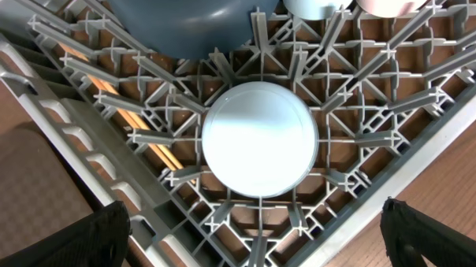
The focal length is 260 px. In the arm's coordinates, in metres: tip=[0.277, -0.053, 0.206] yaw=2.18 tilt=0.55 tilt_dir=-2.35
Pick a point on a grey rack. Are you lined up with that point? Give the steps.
Grey rack: at (51, 87)
Spot straight below the gripper: (266, 186)
Error right in the picture ≈ -0.248 m
Error up in the picture ≈ 0.102 m
Picture right, in the arm's axes = (cos(yaw), sin(yaw)) = (cos(2.18), sin(2.18)) = (-0.572, 0.820)
Picture up, in the arm's axes = (-sin(yaw), cos(yaw)) = (-0.820, -0.572)
Move = error right × picture right + error up × picture up = -0.248 × (-0.572, 0.820) + 0.102 × (-0.820, -0.572) = (0.058, -0.262) m
New position = tip + move = (0.277, -0.053) + (0.058, -0.262) = (0.335, -0.315) m
Length of the move = √(0.058² + (-0.262)²) = 0.268 m
Lined up (within 0.02 m)? 0.268 ≥ 0.02, so no
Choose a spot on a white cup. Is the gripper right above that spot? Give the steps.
White cup: at (312, 4)
Spot straight below the gripper: (266, 186)
Error right in the picture ≈ 0.044 m
Error up in the picture ≈ 0.174 m
Picture right, in the arm's axes = (cos(yaw), sin(yaw)) = (cos(2.18), sin(2.18)) = (-0.572, 0.820)
Picture up, in the arm's axes = (-sin(yaw), cos(yaw)) = (-0.820, -0.572)
Move = error right × picture right + error up × picture up = 0.044 × (-0.572, 0.820) + 0.174 × (-0.820, -0.572) = (-0.168, -0.063) m
New position = tip + move = (0.277, -0.053) + (-0.168, -0.063) = (0.109, -0.116) m
Length of the move = √((-0.168)² + (-0.063)²) = 0.179 m
Lined up (within 0.02 m)? 0.179 ≥ 0.02, so no
